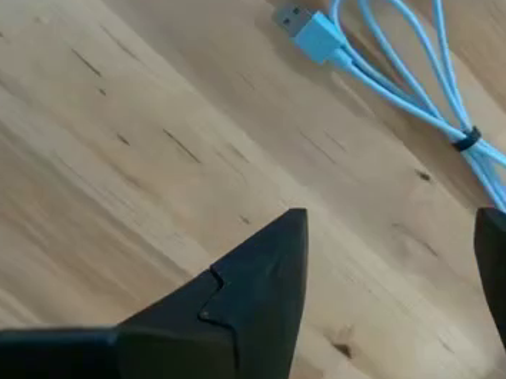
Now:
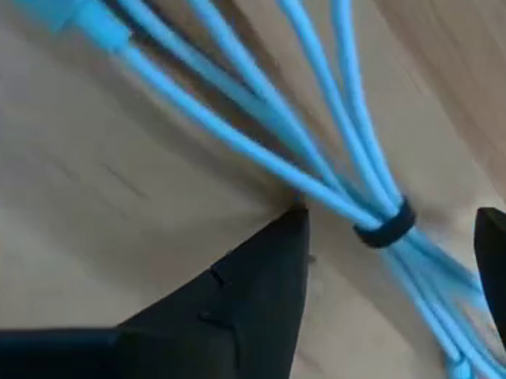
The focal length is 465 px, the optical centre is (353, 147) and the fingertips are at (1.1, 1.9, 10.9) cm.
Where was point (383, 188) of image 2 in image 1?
[464, 119]
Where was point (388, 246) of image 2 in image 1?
[466, 149]
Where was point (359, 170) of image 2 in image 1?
[453, 110]
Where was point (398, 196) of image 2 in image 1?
[472, 124]
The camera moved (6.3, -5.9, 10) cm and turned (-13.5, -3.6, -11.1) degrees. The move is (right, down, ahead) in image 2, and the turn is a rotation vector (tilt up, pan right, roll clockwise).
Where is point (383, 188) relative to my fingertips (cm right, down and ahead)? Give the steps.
In image 1: (464, 119)
Lens distortion: small
Corrected for the turn = (464, 119) rotated by (13.5, 3.6, 11.1) degrees = (515, 31)
Disparity in y = 31 − 188 = -157 px
Pixels from centre = 31 − 147 = -116 px
Depth = (focal length × move down − pixels from centre × move ahead) ÷ disparity = (465 × (-5.9) − (-116) × 10) ÷ (-157) = (-2743.5 − (-1160)) ÷ (-157) = -1583.5 ÷ (-157) = 10.1 cm
Right of the camera = (x − centre x) × depth ÷ focal length = (383 − 353) × 10.1 ÷ 465 = 0.7 cm
Down from the camera = (y − centre y) × depth ÷ focal length = (188 − 147) × 10.1 ÷ 465 = 0.9 cm
Offset = (right, down, depth) − fingertips = (0.7, 0.9, 10.1) − (1.1, 1.9, 10.9) = (-0.4, -1.0, -0.8) cm
Between the fingers? maybe
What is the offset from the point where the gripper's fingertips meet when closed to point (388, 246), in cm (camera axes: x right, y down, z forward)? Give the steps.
In image 1: (466, 149)
Lens distortion: small
Corrected for the turn = (466, 149) rotated by (13.5, 3.6, 11.1) degrees = (508, 63)
Disparity in y = 63 − 246 = -183 px
Pixels from centre = 63 − 147 = -84 px
Depth = (focal length × move down − pixels from centre × move ahead) ÷ disparity = (465 × (-5.9) − (-84) × 10) ÷ (-183) = (-2743.5 − (-840)) ÷ (-183) = -1903.5 ÷ (-183) = 10.4 cm
Right of the camera = (x − centre x) × depth ÷ focal length = (388 − 353) × 10.4 ÷ 465 = 0.8 cm
Down from the camera = (y − centre y) × depth ÷ focal length = (246 − 147) × 10.4 ÷ 465 = 2.2 cm
Offset = (right, down, depth) − fingertips = (0.8, 2.2, 10.4) − (1.1, 1.9, 10.9) = (-0.3, 0.3, -0.5) cm
Between the fingers? yes
